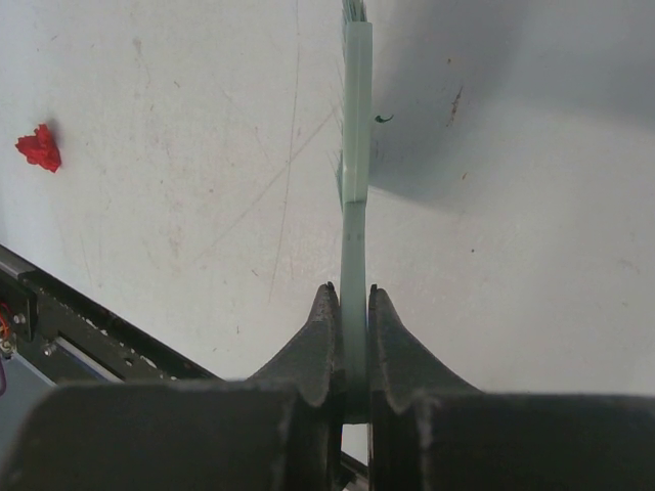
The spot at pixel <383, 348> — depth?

About 91 mm from the camera.

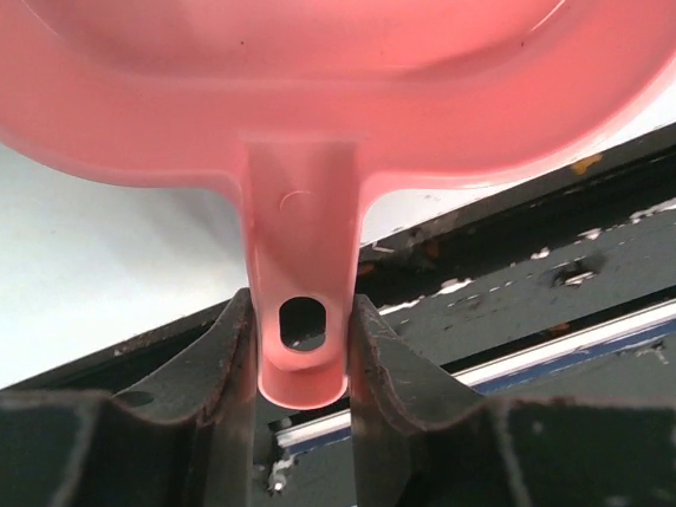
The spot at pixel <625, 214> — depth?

About 169 mm from the camera.

